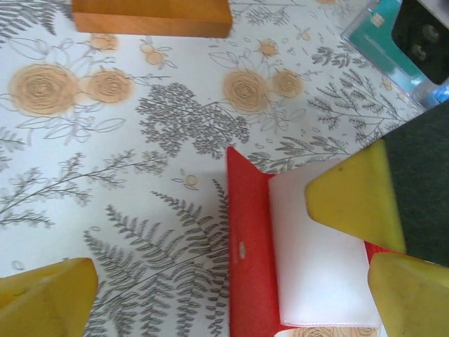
Q1. Does the teal card at x=375, y=32 lie left or right of the jaws?
A1. Relative to the end effector, the teal card at x=375, y=32 falls on the right.

Q2. Along the approach axis only, how far from the fingertips to the teal card at x=375, y=32? (in meters)
A2. Only counting the approach direction, the teal card at x=375, y=32 is forward of the fingertip plane by 0.234 metres.

Q3. tool tip to the card holder at x=247, y=239, distance please
(in meters)
A3. From the fingertips, the distance to the card holder at x=247, y=239 comes to 0.054 metres.

Q4. How should the TCP move vertically in its camera image, up or down, to point straight at the teal card at x=375, y=32?
A4. To point straight at the teal card at x=375, y=32, the robot's hand shifts in its camera picture up.

